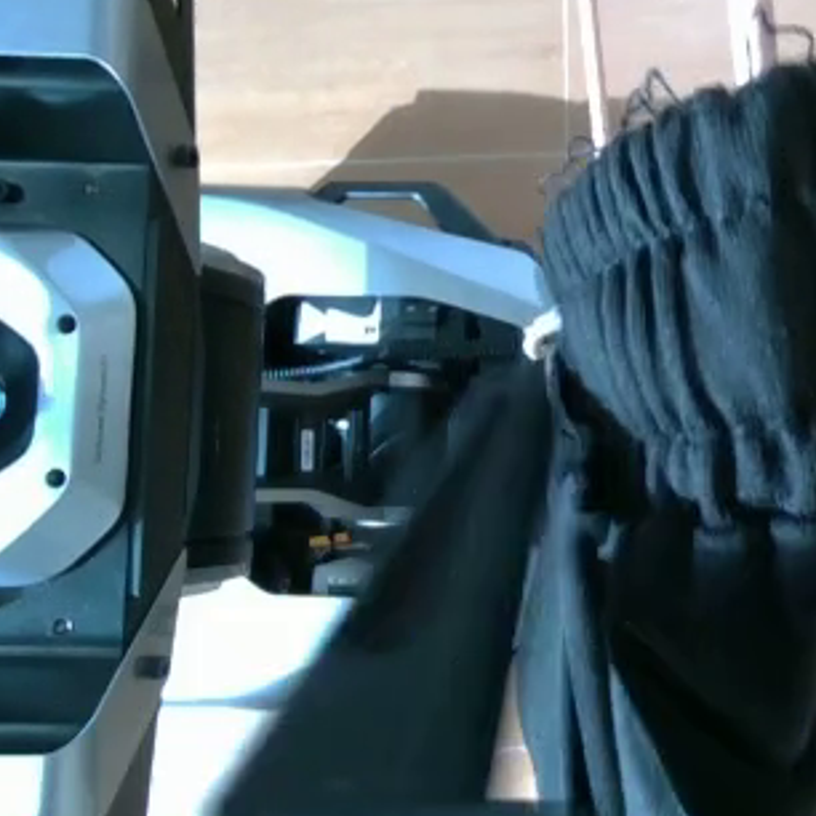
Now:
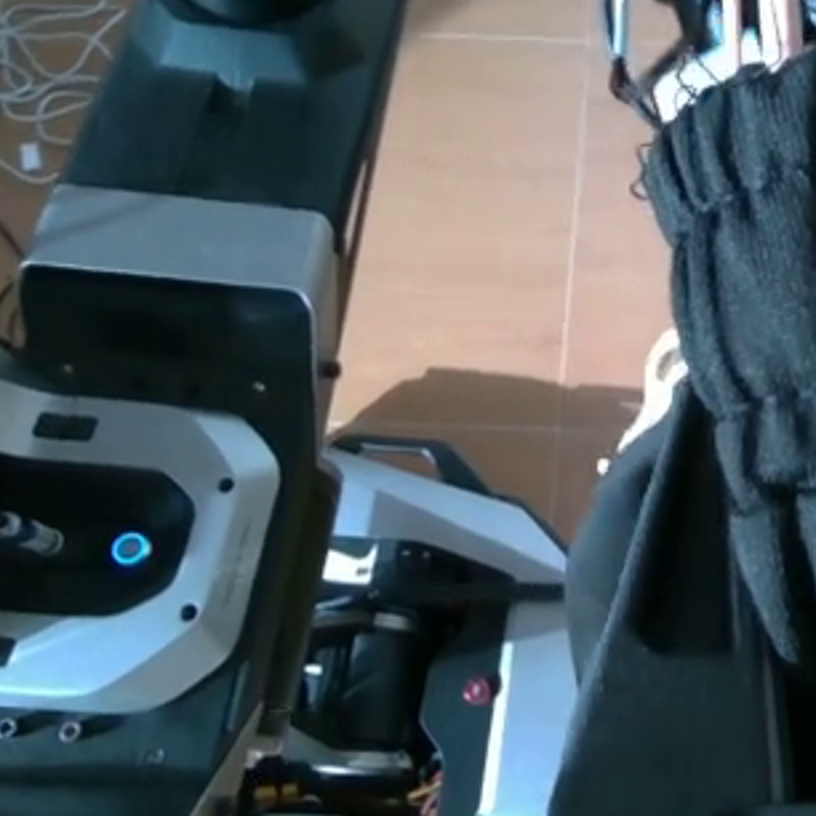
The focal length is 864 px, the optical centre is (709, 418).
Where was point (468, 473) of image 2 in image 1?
[466, 218]
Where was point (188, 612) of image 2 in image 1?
[54, 476]
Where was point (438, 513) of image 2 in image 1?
[438, 264]
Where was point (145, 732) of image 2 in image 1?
[46, 602]
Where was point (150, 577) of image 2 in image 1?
[8, 437]
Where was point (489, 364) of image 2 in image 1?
[484, 81]
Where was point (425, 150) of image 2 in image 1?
out of view
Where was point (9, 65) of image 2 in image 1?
out of view
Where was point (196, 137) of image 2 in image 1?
out of view
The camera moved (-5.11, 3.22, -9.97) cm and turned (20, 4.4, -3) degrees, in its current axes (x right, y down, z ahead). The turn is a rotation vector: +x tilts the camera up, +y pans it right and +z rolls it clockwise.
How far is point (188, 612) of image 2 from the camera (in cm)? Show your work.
In image 1: (54, 476)
Lens distortion: too large to triangulate
Depth by eye ≈ 39.8 cm
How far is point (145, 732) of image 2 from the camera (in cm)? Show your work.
In image 1: (46, 602)
Lens distortion: too large to triangulate
Depth by eye ≈ 38.7 cm
